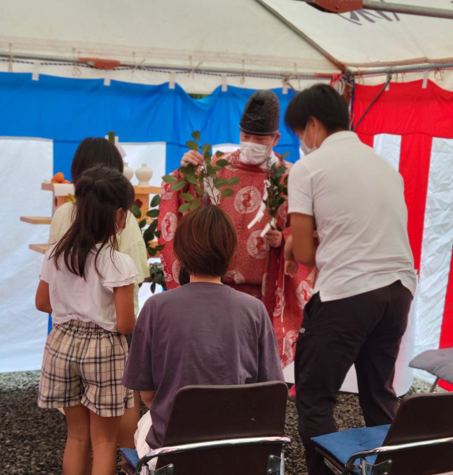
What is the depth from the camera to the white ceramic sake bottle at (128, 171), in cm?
328.7
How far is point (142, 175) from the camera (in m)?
3.47
